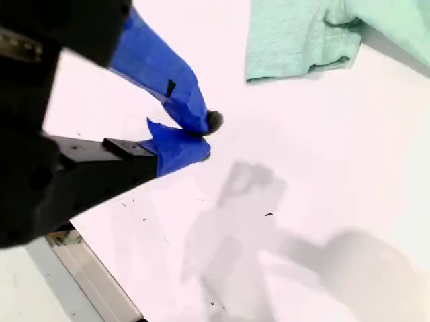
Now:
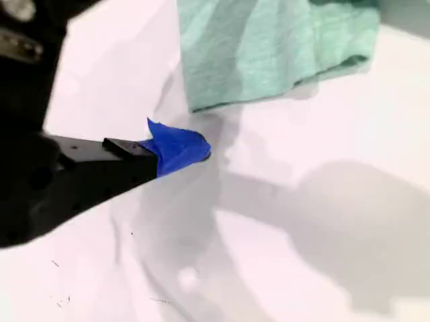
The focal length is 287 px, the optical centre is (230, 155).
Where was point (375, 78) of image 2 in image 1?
[352, 79]
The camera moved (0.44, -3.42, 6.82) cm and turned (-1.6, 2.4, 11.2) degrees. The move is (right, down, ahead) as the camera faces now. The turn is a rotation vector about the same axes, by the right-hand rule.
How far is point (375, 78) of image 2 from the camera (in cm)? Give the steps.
Match in image 1: (352, 79)
Lens distortion: too large to triangulate
Estimated depth ≈ 8.8 cm
